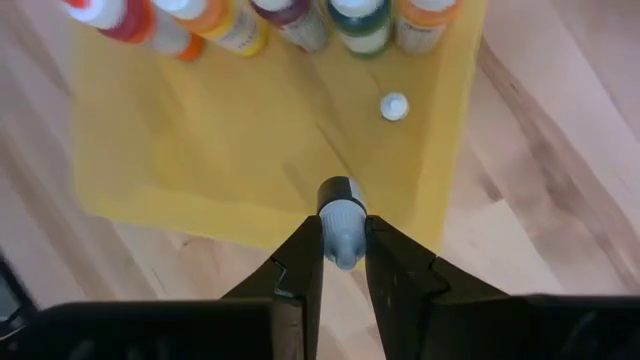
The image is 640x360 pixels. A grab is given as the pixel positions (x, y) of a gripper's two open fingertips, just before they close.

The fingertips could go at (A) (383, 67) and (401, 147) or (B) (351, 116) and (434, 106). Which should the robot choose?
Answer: B

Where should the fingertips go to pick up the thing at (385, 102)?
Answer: [[366, 101], [419, 115]]

